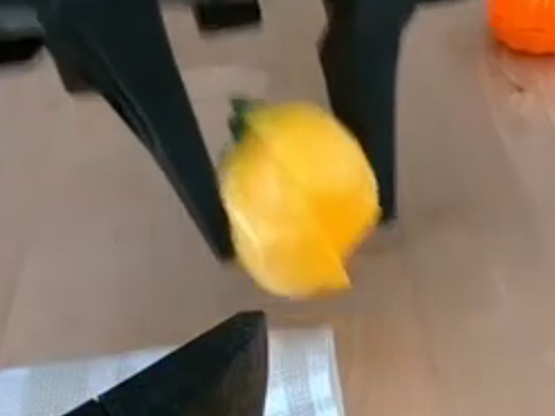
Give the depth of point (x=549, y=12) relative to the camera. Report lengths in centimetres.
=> 31.5 cm
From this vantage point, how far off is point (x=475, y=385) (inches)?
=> 8.5 in
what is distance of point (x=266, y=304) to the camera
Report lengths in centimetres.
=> 25.1 cm
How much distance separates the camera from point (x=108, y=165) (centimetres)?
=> 31.5 cm
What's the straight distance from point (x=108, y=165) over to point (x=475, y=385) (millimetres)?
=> 179 mm
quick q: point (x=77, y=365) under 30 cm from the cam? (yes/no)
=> yes
